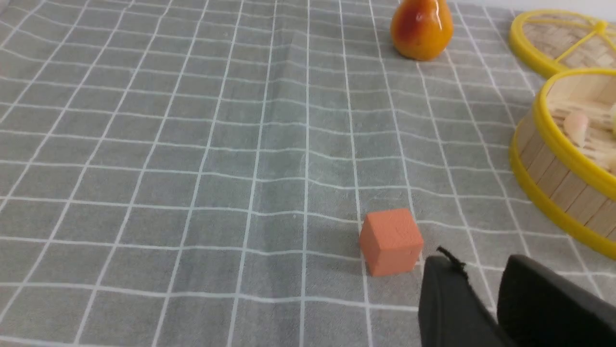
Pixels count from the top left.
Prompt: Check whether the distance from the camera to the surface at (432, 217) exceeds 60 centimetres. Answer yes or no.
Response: no

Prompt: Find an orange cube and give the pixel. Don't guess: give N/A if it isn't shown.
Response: (391, 240)

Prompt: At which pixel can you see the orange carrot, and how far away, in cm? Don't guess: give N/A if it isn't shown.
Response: N/A

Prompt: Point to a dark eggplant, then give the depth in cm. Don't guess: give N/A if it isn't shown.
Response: N/A

